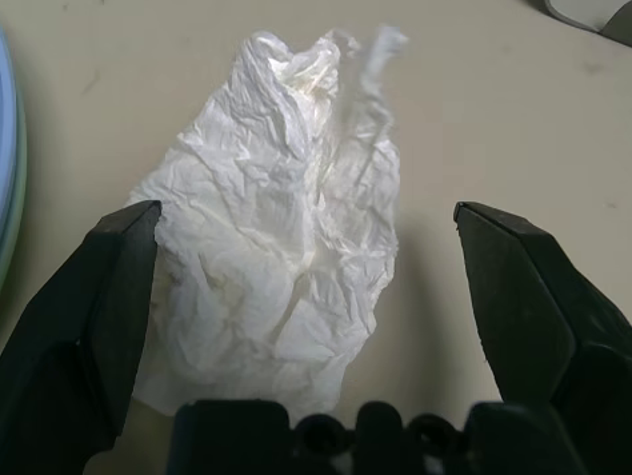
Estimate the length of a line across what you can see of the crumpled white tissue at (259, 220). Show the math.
True span ≈ 5.5 cm
Endpoints: (161, 217), (394, 226)
Span in pixels = √((394 − 161)² + (226 − 217)²) = 233 px
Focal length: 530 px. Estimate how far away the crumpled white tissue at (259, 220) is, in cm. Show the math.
Distance = focal length × true span ÷ span in pixels = 530 × 5.5 ÷ 233 = 12.5 cm
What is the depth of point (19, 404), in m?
0.066
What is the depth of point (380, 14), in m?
0.185
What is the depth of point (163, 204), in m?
0.126
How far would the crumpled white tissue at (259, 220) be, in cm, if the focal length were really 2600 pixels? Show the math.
Distance = focal length × true span ÷ span in pixels = 2600 × 5.5 ÷ 233 = 61.4 cm
